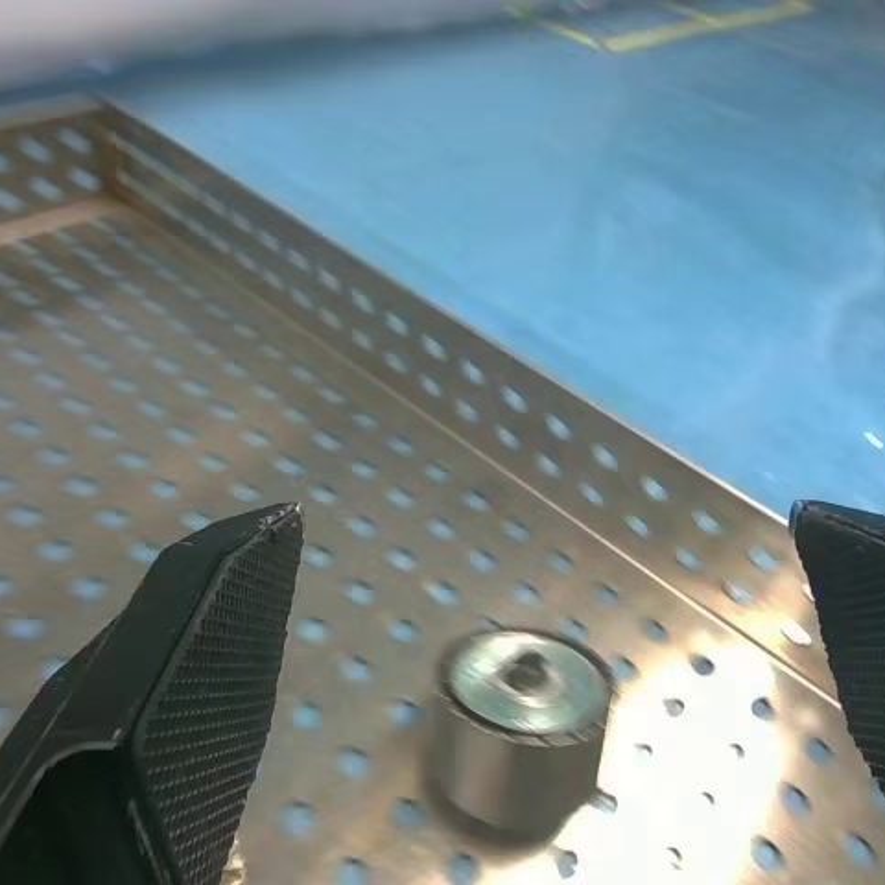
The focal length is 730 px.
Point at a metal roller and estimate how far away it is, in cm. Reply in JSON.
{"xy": [520, 705], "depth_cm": 16.8}
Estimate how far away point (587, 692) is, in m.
0.175
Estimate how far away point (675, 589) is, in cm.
22.4
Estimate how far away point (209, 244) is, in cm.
32.2
